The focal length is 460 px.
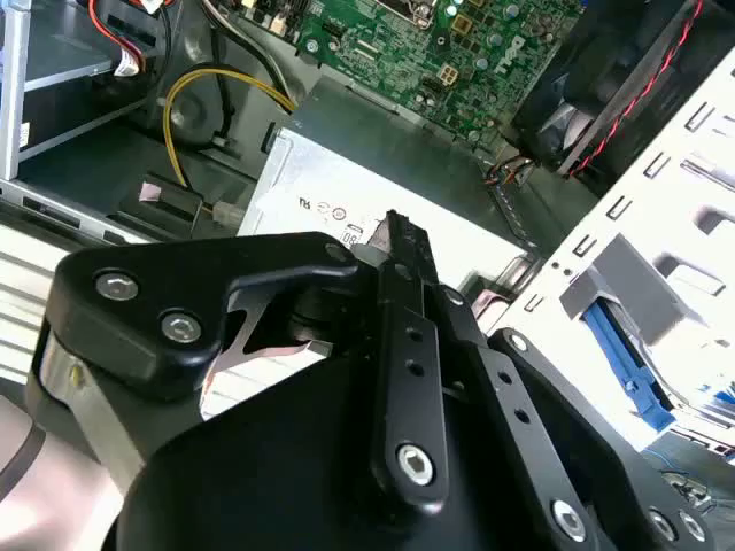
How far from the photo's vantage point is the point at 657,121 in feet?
0.602

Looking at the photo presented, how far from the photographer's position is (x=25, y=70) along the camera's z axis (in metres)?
0.189

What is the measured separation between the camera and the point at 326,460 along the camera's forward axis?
0.067m

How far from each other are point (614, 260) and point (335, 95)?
0.239 m

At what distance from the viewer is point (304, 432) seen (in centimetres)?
7.0

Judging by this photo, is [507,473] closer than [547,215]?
Yes

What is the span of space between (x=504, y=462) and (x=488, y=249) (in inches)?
6.48

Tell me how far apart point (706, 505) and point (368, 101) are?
94.85 inches

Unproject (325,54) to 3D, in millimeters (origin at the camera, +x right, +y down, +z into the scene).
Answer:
(-28, -150, 311)

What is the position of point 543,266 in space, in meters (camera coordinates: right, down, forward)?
(0.085, -0.003, 0.217)

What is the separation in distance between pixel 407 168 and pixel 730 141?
274mm

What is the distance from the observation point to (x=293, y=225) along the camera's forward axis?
0.224 meters

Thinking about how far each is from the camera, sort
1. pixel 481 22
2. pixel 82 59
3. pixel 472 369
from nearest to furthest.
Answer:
pixel 472 369 < pixel 82 59 < pixel 481 22

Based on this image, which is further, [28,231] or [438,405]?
[28,231]

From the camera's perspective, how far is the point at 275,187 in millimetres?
214

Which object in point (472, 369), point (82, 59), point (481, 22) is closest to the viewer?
point (472, 369)

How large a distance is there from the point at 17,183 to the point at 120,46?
0.102m

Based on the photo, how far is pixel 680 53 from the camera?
177 mm

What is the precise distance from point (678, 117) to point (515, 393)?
0.504 feet

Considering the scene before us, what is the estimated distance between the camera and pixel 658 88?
18.2 centimetres

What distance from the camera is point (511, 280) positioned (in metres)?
0.233

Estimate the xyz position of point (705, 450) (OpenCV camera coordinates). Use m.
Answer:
(1.292, 0.677, 1.710)

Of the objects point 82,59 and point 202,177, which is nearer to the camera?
point 82,59
